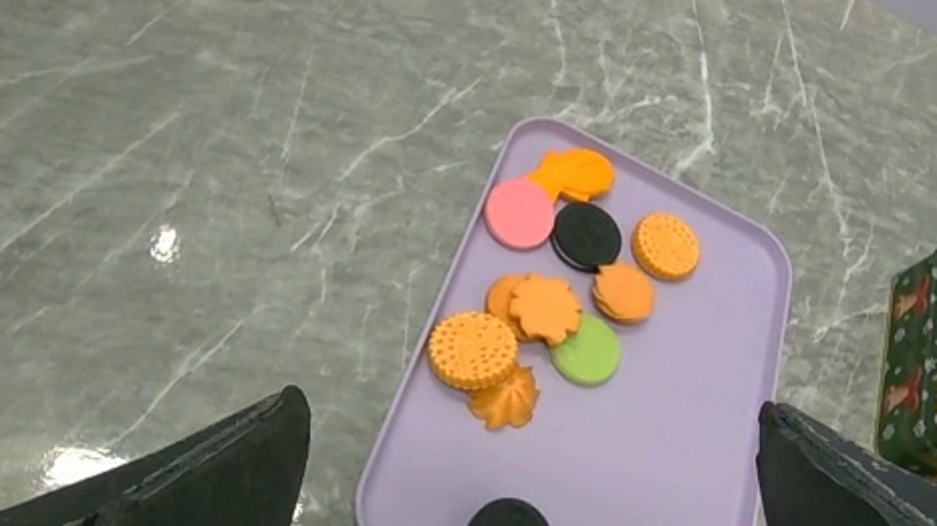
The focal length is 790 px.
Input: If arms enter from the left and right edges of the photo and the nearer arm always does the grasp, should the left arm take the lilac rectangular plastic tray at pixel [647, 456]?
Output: no
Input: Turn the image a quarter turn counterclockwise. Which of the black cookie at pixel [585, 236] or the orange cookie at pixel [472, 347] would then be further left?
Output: the black cookie
